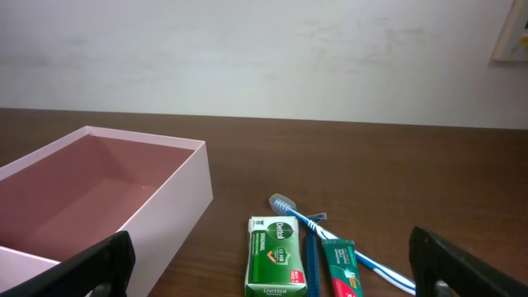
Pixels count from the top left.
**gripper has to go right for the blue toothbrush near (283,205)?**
Yes.

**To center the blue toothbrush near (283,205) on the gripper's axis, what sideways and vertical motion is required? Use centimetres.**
2.6cm right, 13.4cm down.

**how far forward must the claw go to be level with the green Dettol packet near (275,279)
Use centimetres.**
Approx. 9.5cm.

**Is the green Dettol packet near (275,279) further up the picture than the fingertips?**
No.

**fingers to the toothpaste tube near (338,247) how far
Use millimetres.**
Approx. 214mm.

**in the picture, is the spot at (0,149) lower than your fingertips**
No.

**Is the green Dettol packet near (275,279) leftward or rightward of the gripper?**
Right.

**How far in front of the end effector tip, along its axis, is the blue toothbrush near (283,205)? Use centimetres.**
Approx. 20.2cm.

